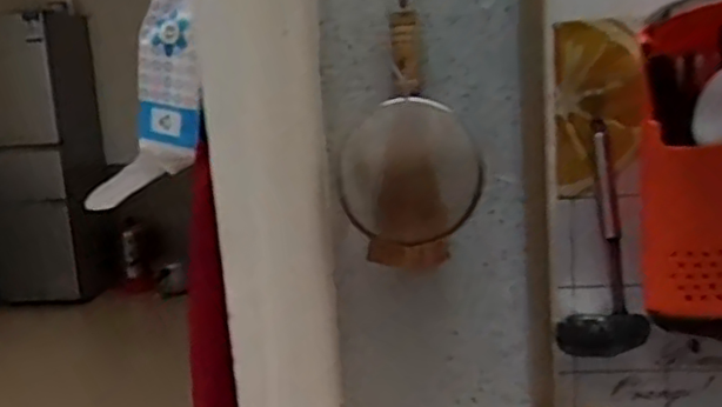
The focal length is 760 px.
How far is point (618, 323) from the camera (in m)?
0.700
